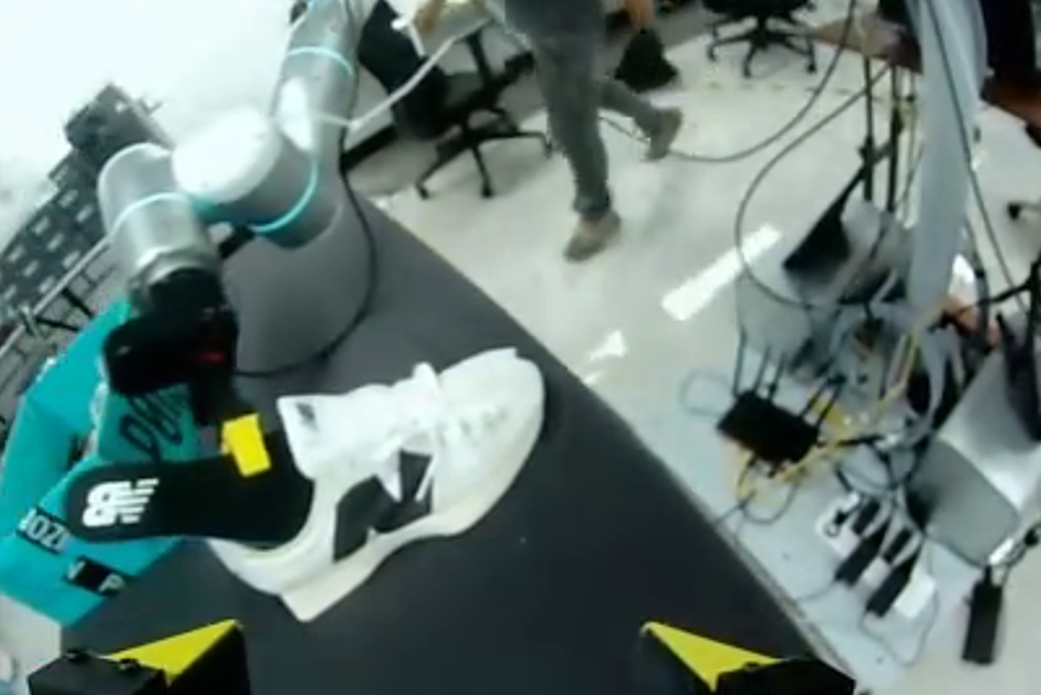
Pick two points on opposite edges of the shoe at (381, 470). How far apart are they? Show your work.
Actual size: about 13.0 cm
Edge pixels: (339, 396), (422, 541)
Size in the image = sqrt((422 - 339)^2 + (541 - 396)^2) = 167 px
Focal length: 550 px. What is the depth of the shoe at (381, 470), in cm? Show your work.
Distance = focal length * actual size / size in the image = 550 * 13.0 / 167 = 42.8 cm
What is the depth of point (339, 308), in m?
0.70
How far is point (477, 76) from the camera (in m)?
2.07
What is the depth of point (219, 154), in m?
0.44
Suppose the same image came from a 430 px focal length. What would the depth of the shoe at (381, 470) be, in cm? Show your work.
Distance = focal length * actual size / size in the image = 430 * 13.0 / 167 = 33.5 cm
